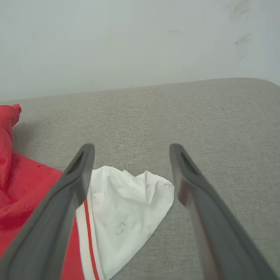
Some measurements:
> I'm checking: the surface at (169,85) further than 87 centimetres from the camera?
no
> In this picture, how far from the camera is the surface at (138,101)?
approximately 39.2 centimetres
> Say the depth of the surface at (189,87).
approximately 43.0 centimetres
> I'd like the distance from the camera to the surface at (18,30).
approximately 52.1 centimetres
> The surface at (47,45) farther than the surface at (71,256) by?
approximately 36.8 centimetres
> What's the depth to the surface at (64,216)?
approximately 6.6 centimetres
